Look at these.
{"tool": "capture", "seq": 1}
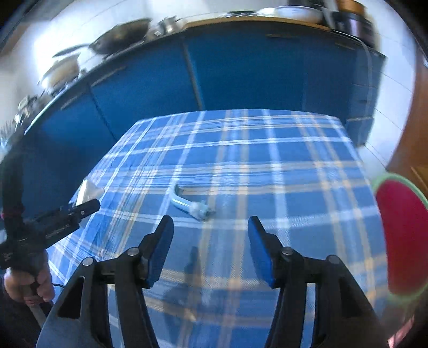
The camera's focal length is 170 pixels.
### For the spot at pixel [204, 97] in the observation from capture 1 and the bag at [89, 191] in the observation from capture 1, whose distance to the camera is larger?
The spot at pixel [204, 97] in the observation from capture 1.

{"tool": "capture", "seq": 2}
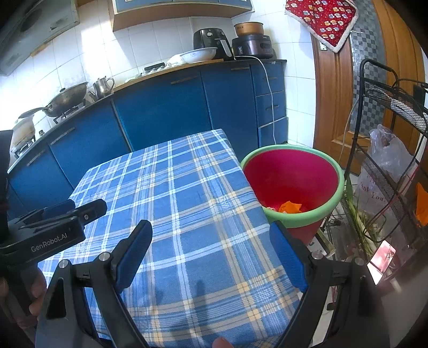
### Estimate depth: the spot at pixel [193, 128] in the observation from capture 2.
About 87.6 centimeters.

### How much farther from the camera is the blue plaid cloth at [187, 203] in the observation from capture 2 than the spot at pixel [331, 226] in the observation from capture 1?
14.8 centimeters.

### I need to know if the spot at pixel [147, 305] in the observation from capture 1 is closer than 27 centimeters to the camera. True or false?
True.

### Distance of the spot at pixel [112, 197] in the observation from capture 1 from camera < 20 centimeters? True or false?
False.

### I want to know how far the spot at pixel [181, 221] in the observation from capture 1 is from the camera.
About 19.6 centimeters.

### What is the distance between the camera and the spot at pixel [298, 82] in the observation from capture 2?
About 100.7 centimeters.

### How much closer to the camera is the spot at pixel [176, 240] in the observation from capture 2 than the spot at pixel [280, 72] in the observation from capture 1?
28.0 centimeters.

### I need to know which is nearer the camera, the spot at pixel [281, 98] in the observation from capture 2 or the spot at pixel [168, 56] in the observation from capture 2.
The spot at pixel [168, 56] in the observation from capture 2.

